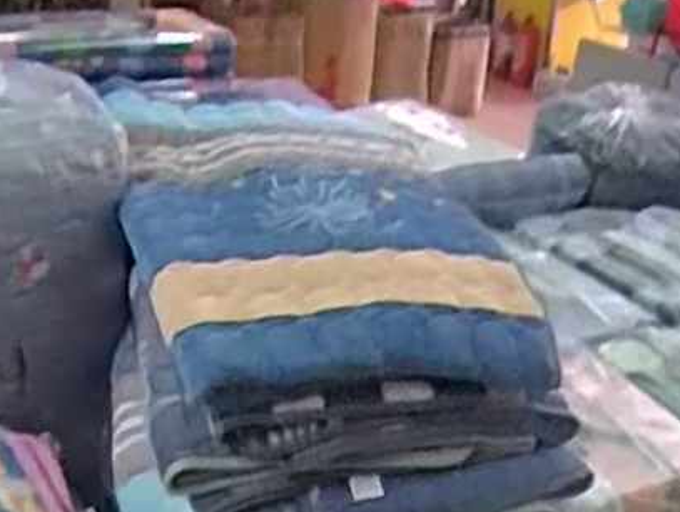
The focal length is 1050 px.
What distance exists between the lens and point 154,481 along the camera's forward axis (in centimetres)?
141.6

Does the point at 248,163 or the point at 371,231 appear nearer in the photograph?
the point at 371,231

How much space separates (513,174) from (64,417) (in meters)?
1.52

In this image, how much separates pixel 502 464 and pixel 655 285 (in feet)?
2.98

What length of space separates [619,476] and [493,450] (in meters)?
0.37

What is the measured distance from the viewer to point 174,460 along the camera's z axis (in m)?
1.36

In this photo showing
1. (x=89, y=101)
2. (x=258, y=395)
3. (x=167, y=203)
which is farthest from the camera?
(x=89, y=101)

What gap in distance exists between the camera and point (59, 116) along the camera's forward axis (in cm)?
176.7

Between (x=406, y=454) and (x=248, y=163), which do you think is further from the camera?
(x=248, y=163)

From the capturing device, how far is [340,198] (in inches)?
63.64

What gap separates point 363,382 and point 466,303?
209 mm

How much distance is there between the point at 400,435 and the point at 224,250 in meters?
0.36

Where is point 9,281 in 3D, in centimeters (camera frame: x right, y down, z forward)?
(-49.6, 3.8, 161.8)

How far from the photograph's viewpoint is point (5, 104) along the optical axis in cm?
172.5

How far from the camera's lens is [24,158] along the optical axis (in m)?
1.61

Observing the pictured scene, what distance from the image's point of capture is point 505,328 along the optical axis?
1423 millimetres

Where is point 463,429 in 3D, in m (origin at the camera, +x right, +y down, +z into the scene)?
(0.167, 0.233, 1.422)

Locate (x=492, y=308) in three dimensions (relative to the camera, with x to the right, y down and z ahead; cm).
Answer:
(21.0, 7.3, 145.2)

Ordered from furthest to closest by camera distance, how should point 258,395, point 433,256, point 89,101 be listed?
1. point 89,101
2. point 433,256
3. point 258,395

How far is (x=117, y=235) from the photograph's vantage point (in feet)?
5.62

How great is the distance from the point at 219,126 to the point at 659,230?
4.476ft

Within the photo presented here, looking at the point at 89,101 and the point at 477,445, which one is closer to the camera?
the point at 477,445

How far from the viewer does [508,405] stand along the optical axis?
1.44 metres
